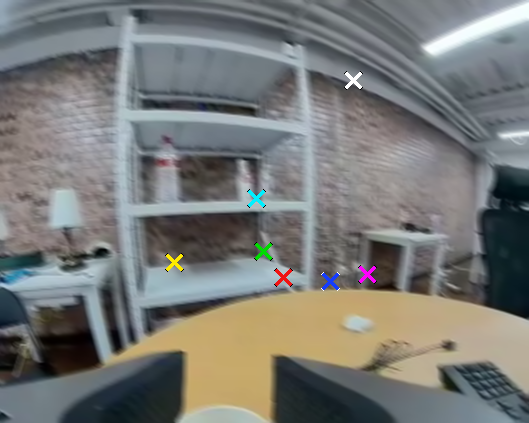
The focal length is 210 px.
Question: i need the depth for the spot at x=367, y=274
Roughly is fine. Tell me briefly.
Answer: 7 ft from the camera.

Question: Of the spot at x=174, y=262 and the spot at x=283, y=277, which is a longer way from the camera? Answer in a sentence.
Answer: I think the spot at x=174, y=262.

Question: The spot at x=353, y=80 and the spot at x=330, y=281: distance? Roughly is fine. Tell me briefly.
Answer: roughly 7 ft

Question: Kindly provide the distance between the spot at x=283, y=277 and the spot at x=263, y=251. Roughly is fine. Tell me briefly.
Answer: 2 ft or so.

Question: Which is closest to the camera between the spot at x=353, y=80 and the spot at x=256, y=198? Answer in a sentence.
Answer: That would be the spot at x=256, y=198.

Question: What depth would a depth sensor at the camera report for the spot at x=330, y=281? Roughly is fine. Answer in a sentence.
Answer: I'd estimate 7 ft.

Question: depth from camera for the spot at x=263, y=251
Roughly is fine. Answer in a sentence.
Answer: It's roughly 6 ft from the lens.

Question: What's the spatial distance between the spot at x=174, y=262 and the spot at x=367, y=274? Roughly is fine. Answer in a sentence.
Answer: I'd say 6 ft.

